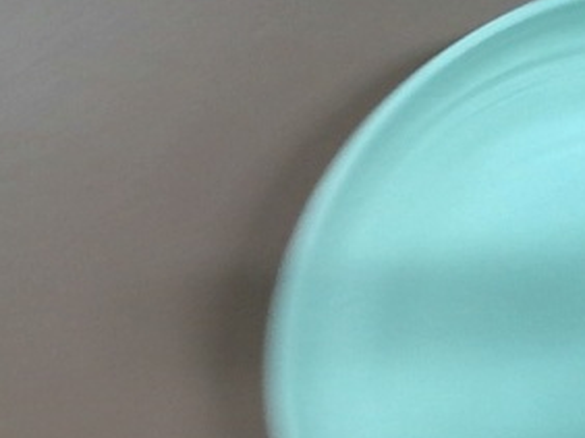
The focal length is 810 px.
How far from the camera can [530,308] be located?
24.2cm

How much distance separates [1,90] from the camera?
231mm

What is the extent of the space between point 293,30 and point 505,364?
0.12 m

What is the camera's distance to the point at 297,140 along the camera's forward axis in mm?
238

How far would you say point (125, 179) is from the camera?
9.25 inches

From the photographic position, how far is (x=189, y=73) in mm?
235

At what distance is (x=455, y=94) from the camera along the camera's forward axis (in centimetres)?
22.8

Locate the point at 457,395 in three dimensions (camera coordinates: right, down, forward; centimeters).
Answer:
(4.9, 5.3, 24.2)

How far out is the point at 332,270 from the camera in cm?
22.7

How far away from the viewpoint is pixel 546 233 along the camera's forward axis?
241 mm

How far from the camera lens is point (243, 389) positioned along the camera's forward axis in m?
0.24

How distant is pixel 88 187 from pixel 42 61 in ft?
0.13

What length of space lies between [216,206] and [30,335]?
69 mm

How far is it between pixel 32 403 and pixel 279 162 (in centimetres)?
10.5

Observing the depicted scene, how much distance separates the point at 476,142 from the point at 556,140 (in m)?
0.02

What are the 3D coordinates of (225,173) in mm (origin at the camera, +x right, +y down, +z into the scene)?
(-20, -13, 237)

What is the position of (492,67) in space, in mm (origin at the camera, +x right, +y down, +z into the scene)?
(52, -39, 228)

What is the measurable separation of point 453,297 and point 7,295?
0.435ft
